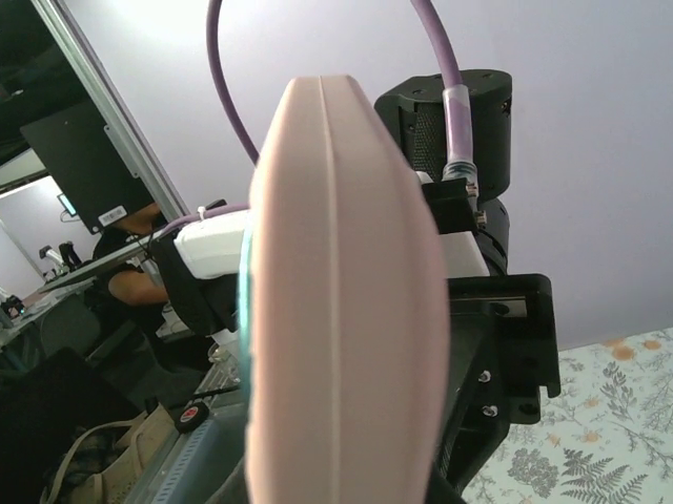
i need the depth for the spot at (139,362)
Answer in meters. It's 3.348 meters away.
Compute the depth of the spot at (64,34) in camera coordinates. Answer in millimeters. 704 millimeters, roughly.
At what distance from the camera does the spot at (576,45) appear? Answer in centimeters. 58.5 centimeters.
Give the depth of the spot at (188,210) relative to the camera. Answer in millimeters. 824 millimeters.
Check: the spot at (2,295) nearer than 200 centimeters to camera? No
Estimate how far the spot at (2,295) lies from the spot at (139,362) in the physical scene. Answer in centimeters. Straight line: 115.4 centimeters.
